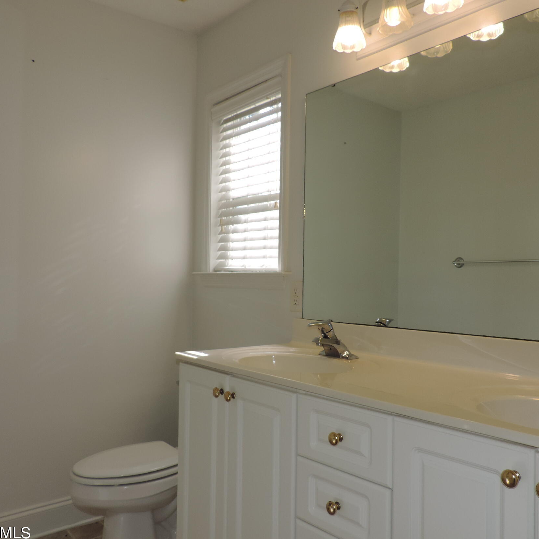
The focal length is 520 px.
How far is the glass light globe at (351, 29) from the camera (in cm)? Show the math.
Endpoints: (349, 0), (349, 52)
Real size ≈ 18.1 cm
Size in pixels = 52 − 0 = 52 px
Depth = focal length × real size / size in pixels = 520 × 18.1 / 52 = 181.0 cm
